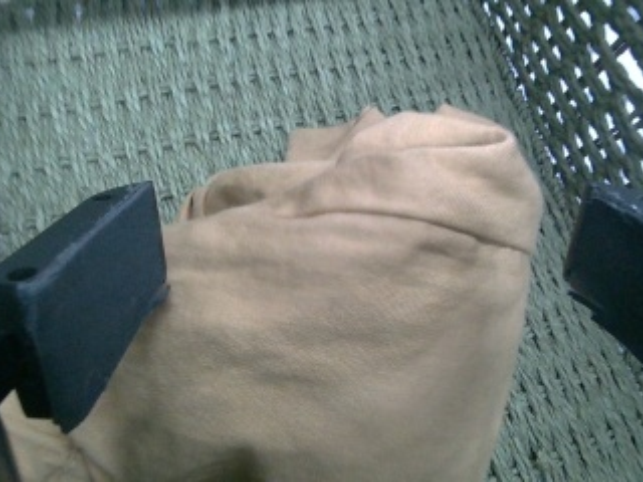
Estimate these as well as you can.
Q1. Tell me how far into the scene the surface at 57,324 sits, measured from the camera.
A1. 63 mm

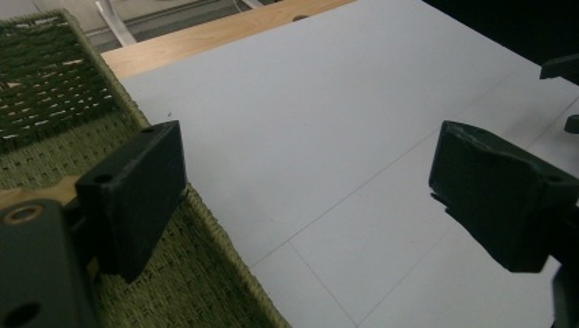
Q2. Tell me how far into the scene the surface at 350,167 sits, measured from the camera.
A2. 337 mm

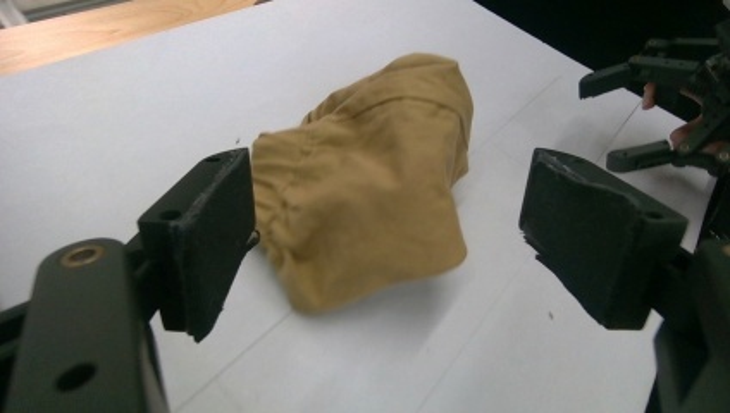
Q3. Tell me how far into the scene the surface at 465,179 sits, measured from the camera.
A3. 326 mm

